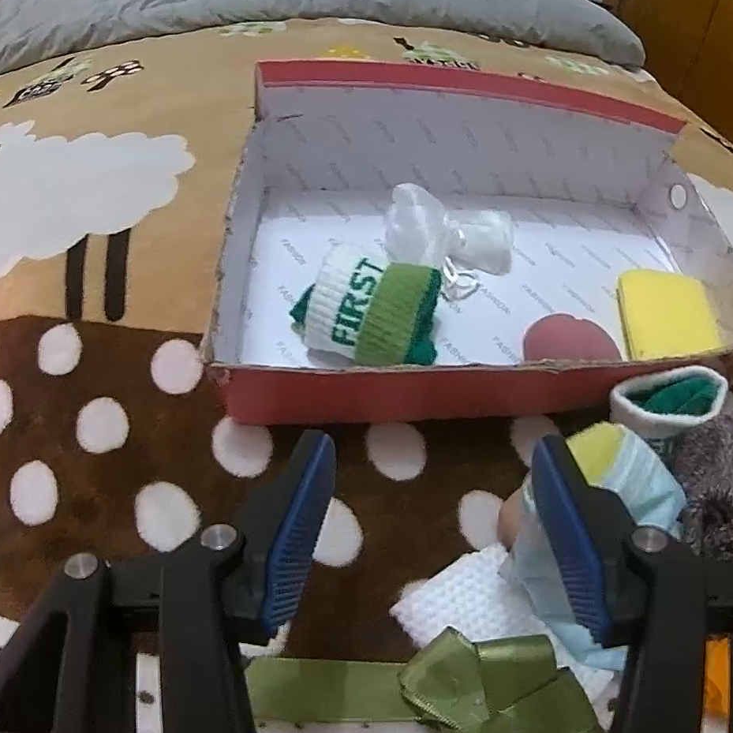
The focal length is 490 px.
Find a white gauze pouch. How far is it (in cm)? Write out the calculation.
Location: (443, 231)
Edge pixels: (385, 219), (513, 241)
Size in the image = √((513 - 385)² + (241 - 219)²) = 130 px
True size ≈ 7.2 cm
Depth = focal length × true size / size in the image = 490 × 7.2 / 130 = 27.1 cm
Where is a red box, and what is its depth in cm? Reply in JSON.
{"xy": [372, 401], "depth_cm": 18.7}
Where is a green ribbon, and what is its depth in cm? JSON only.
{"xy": [490, 689], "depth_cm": 11.9}
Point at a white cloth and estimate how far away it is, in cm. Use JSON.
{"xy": [474, 602], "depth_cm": 14.6}
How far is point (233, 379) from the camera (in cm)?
16.4
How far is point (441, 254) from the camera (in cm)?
25.2
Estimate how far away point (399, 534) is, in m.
0.177
